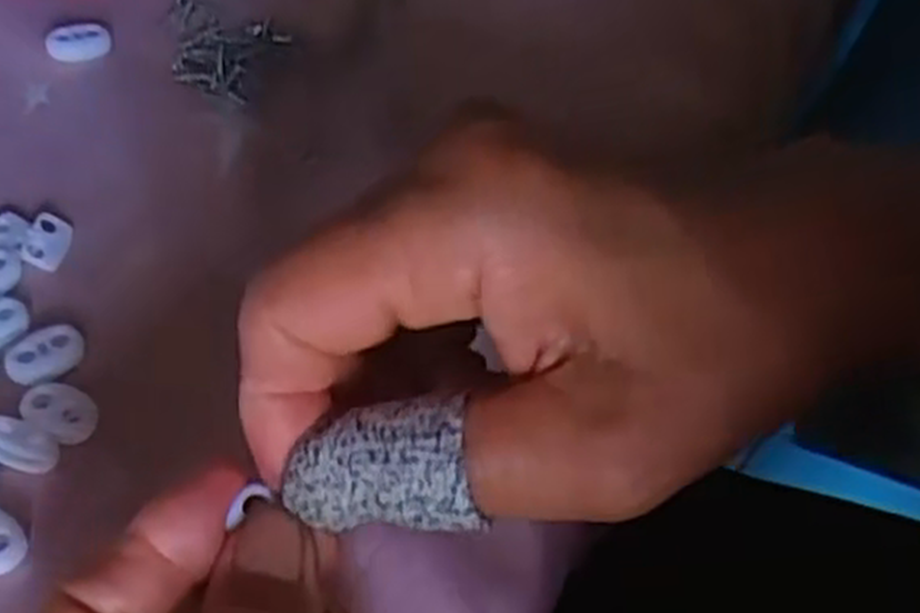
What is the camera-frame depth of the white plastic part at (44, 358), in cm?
31.1
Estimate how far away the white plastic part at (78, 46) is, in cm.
39.1
